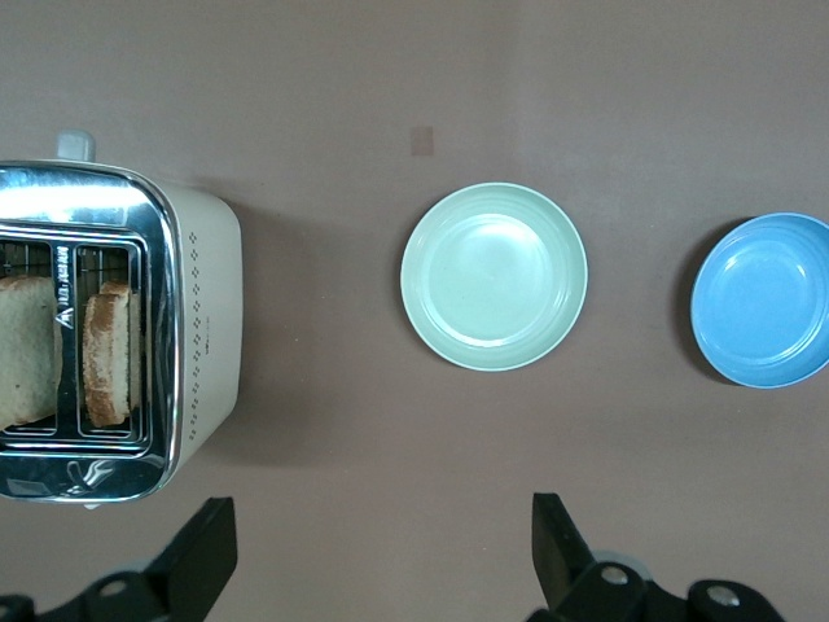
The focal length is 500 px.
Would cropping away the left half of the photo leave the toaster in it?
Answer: No.
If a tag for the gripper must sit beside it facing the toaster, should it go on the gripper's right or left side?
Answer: Left.
